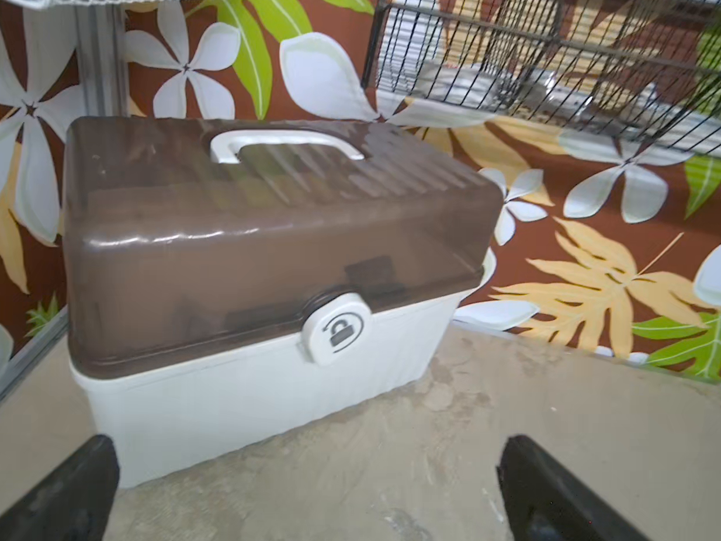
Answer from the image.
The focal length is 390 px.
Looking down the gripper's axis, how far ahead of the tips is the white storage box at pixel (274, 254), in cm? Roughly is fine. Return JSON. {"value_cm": 14}
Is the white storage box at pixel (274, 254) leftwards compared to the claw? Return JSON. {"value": true}
